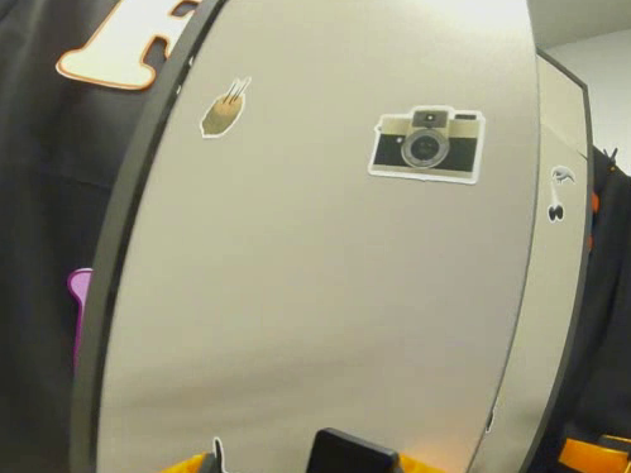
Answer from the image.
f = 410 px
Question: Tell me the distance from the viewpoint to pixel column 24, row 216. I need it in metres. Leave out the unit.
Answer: 0.503

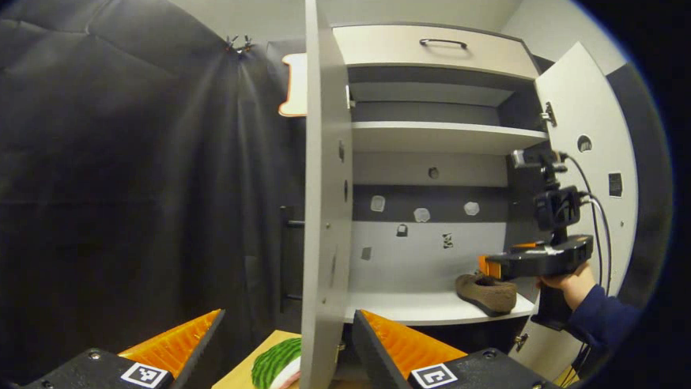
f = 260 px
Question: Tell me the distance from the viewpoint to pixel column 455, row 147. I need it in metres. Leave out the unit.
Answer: 0.636

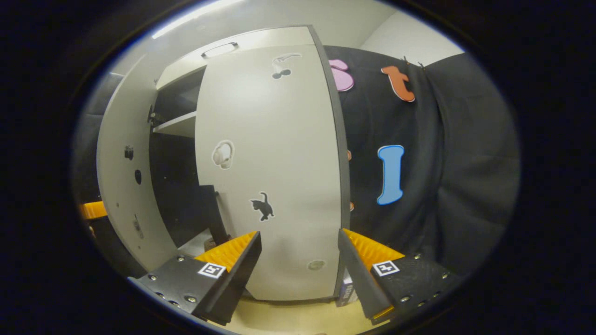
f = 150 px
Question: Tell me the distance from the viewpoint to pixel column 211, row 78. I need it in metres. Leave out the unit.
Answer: 0.232

